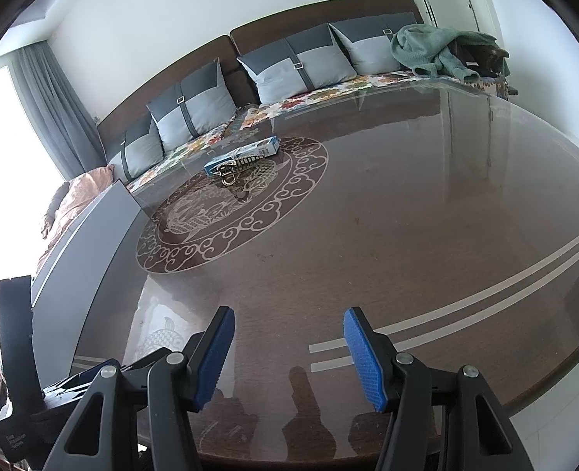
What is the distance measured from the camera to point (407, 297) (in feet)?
0.47

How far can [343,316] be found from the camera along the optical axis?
154mm

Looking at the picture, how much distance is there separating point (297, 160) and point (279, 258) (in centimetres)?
19.1

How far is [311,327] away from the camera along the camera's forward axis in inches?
6.17

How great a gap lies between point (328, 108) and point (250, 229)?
16.67 inches

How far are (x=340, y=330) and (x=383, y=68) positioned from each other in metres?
1.44

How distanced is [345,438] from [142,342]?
21.7 cm

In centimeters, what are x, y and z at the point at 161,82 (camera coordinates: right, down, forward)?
(-87.2, -108.0, 122.5)

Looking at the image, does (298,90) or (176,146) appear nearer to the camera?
(298,90)

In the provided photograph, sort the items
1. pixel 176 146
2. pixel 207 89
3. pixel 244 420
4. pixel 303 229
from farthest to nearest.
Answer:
pixel 176 146
pixel 207 89
pixel 303 229
pixel 244 420

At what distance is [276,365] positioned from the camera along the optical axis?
144mm

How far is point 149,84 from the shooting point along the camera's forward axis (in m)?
1.23

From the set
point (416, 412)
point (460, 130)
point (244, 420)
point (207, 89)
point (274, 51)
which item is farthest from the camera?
point (207, 89)

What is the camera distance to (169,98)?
3.965ft

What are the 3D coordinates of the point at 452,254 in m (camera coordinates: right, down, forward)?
(0.125, 0.012, 0.152)

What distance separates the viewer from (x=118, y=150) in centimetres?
131.6

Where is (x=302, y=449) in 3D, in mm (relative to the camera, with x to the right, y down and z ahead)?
(8, 123, 96)

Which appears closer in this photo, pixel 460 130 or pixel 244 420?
pixel 244 420

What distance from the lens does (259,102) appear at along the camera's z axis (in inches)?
52.09

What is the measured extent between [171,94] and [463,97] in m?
1.53

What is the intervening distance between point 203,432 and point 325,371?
0.332 ft

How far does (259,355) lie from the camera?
15.4cm
